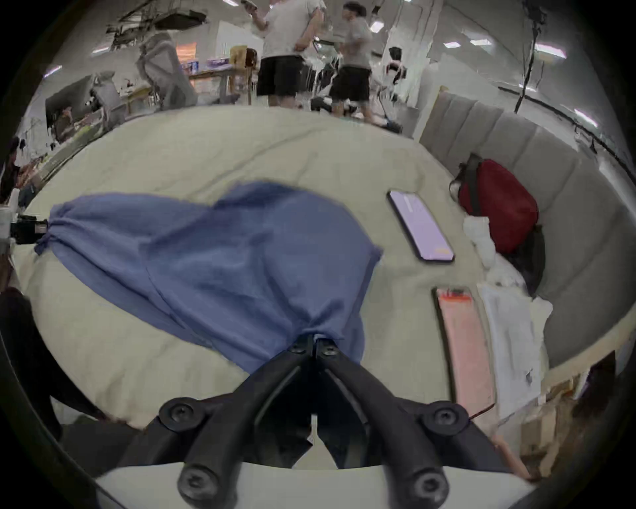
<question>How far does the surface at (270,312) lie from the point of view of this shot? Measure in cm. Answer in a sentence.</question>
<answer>In this image, the depth of the surface at (270,312) is roughly 13.5 centimeters.</answer>
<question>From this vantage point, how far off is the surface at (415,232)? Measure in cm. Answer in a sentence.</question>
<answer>The distance from the camera to the surface at (415,232) is 25.9 centimeters.</answer>
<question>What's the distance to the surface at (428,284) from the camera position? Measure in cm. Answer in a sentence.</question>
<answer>The camera is separated from the surface at (428,284) by 20.8 centimeters.</answer>
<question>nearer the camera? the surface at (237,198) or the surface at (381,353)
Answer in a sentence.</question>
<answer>Depth-wise, of the surface at (237,198) and the surface at (381,353), the nearer is the surface at (381,353).</answer>
